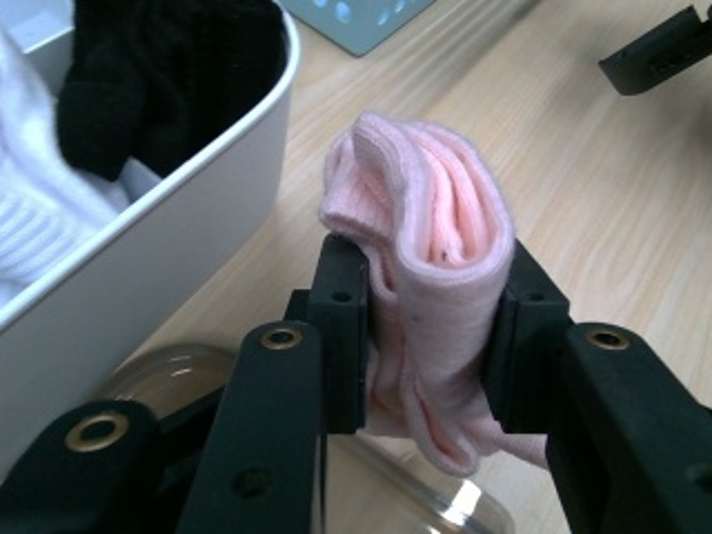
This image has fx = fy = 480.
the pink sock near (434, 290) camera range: 7.7 cm
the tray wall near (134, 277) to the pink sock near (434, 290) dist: 9.0 cm
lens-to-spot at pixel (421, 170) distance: 8.4 cm
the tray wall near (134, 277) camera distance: 13.2 cm
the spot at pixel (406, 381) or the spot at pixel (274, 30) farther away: the spot at pixel (274, 30)
